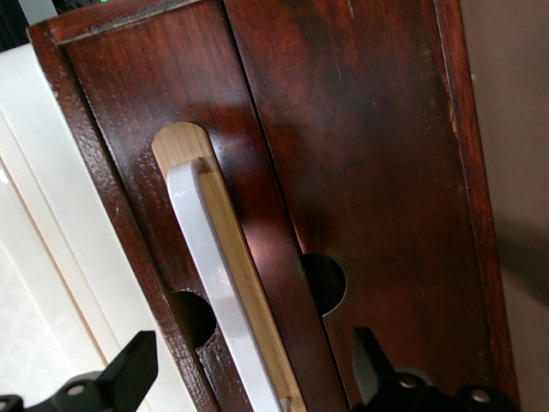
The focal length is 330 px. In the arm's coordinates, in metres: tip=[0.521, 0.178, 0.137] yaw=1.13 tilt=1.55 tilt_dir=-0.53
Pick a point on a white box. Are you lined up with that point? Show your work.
White box: pixel (34, 257)
Going straight down, the gripper lands at: (252, 317)
Error right in the image ≈ -0.059 m
Error up in the image ≈ -0.025 m, ignoring height (the point only appears above the landing spot because of the viewpoint)
Image right, in the arm's axes = (cos(yaw), sin(yaw)) = (cos(1.13), sin(1.13)) = (0.427, 0.904)
Image up, in the arm's axes = (-sin(yaw), cos(yaw)) = (-0.904, 0.427)
Move = error right × image right + error up × image up = -0.059 × (0.427, 0.904) + (-0.025) × (-0.904, 0.427) = (-0.003, -0.064) m
Target = tip + move = (0.521, 0.178) + (-0.003, -0.064) = (0.518, 0.114) m
Length of the move = √((-0.003)² + (-0.064)²) = 0.064 m
Lined up (within 0.02 m)? 0.064 ≥ 0.02, so no
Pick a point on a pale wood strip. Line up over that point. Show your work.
Pale wood strip: pixel (249, 292)
Going straight down, the gripper lands at: (252, 317)
Error right in the image ≈ -0.007 m
Error up in the image ≈ -0.021 m, ignoring height (the point only appears above the landing spot because of the viewpoint)
Image right, in the arm's axes = (cos(yaw), sin(yaw)) = (cos(1.13), sin(1.13)) = (0.427, 0.904)
Image up, in the arm's axes = (-sin(yaw), cos(yaw)) = (-0.904, 0.427)
Move = error right × image right + error up × image up = -0.007 × (0.427, 0.904) + (-0.021) × (-0.904, 0.427) = (0.016, -0.015) m
Target = tip + move = (0.521, 0.178) + (0.016, -0.015) = (0.537, 0.163) m
Length of the move = √(0.016² + (-0.015)²) = 0.022 m
Lined up before the move (within 0.02 m)? 0.022 ≥ 0.02, so no
